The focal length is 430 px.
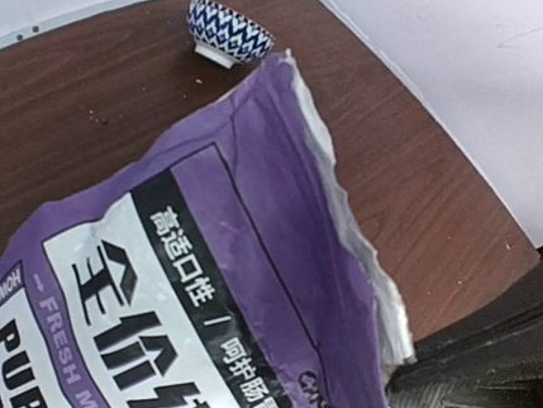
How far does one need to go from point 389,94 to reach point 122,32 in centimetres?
40.0

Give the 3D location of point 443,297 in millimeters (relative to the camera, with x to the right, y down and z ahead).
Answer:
(212, 113, 486)

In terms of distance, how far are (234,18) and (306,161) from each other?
0.356 meters

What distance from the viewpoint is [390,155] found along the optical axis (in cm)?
56.5

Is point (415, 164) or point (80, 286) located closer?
point (80, 286)

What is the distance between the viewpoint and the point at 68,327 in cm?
14.4

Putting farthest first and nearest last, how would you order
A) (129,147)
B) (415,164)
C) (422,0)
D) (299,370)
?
(422,0)
(415,164)
(129,147)
(299,370)

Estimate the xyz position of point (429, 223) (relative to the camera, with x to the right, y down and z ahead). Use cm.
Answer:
(20.8, 2.5, 53.4)

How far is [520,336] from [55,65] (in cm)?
49.6

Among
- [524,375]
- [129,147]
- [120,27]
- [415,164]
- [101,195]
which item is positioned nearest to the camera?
[524,375]

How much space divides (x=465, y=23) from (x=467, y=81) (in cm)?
9.8

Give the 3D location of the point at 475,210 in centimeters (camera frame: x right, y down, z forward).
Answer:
(30.4, 0.9, 58.7)

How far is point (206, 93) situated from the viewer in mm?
490

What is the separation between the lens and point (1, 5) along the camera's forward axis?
393 millimetres

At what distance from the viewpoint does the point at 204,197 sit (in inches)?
5.85

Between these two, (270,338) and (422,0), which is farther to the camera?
(422,0)

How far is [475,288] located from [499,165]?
264 mm

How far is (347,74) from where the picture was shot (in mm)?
615

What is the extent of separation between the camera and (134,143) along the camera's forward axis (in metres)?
0.421

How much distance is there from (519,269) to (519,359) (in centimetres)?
58.2

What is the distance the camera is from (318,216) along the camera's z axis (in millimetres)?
133

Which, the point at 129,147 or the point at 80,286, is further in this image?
the point at 129,147

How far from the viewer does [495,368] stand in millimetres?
94
